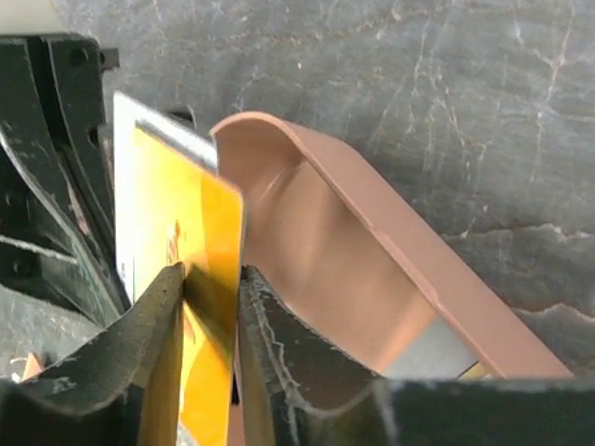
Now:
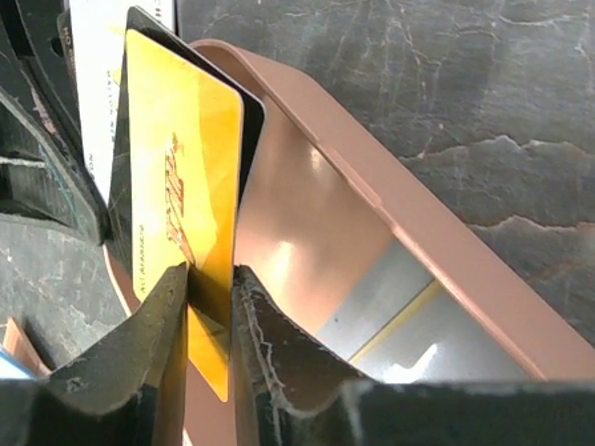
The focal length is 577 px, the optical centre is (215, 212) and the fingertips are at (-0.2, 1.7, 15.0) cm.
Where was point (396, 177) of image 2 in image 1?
[435, 251]
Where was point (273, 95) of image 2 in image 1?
[312, 160]
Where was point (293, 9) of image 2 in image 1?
[334, 78]
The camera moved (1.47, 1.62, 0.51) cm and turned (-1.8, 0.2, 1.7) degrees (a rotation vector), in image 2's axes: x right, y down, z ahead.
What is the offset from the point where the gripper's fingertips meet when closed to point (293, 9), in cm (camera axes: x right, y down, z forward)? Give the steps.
Same point in image 1: (334, 78)
Lens distortion: small
Without the rotation = (334, 78) rotated by (1.8, -0.2, -1.7) degrees = (329, 55)
Shift in y = 55 - 9 = 46 px
Pixels from centre = 55 - 212 = -157 px
Depth = (focal length * move down - pixels from centre * move ahead) / shift = (577 * 1.62 - (-157) * 0.51) / 46 = (934.74 - (-80.07)) / 46 = 1014.81 / 46 = 22.1 cm
Right of the camera = (x - centre x) * depth / focal length = (293 - 215) * 22.1 / 577 = 3.0 cm
Down from the camera = (y - centre y) * depth / focal length = (9 - 212) * 22.1 / 577 = -7.8 cm
Offset = (right, down, depth) - fingertips = (3.0, -7.8, 22.1) - (-0.2, 1.7, 15.0) = (3.2, -9.5, 7.1) cm
Between the fingers? no
